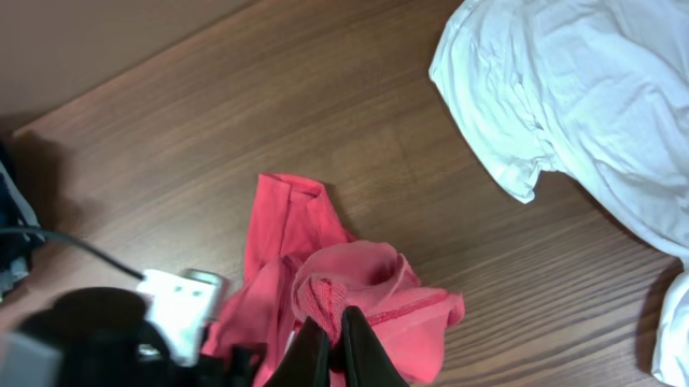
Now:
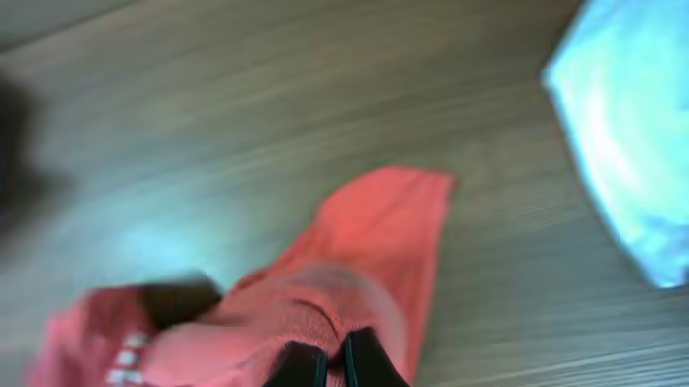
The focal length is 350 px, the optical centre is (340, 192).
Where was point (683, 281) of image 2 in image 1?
[536, 196]
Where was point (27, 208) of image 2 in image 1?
[69, 232]
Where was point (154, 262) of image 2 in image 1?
[172, 254]
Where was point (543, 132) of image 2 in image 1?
[433, 112]
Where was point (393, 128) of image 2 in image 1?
[331, 127]
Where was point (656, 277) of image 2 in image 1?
[520, 197]
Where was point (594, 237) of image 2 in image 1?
[478, 177]
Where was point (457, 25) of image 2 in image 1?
[364, 48]
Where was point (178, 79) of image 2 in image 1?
[170, 117]
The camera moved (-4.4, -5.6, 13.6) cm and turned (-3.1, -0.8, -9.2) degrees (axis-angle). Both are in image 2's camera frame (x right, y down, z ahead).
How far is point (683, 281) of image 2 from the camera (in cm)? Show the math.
In image 1: (536, 196)
Lens distortion: small
Without the rotation = (536, 196) rotated by (3.1, 0.8, 9.2) degrees = (540, 209)
Parallax in x = 540 - 683 = -143 px
Pixels from centre = 540 - 340 = 200 px
Depth = (focal length × move right - pixels from centre × move ahead) / parallax = (350 × (-4.4) - 200 × 13.6) / (-143) = (-1540 - 2720) / (-143) = -4260 / (-143) = 29.8 cm
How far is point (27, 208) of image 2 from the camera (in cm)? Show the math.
In image 1: (69, 232)
Lens distortion: small
Without the rotation = (69, 232) rotated by (3.1, 0.8, 9.2) degrees = (76, 170)
Parallax in x = 76 - 27 = 49 px
Pixels from centre = 76 - 340 = -264 px
Depth = (focal length × move right - pixels from centre × move ahead) / parallax = (350 × (-4.4) - (-264) × 13.6) / 49 = (-1540 - (-3590.4)) / 49 = 2050.4 / 49 = 41.8 cm
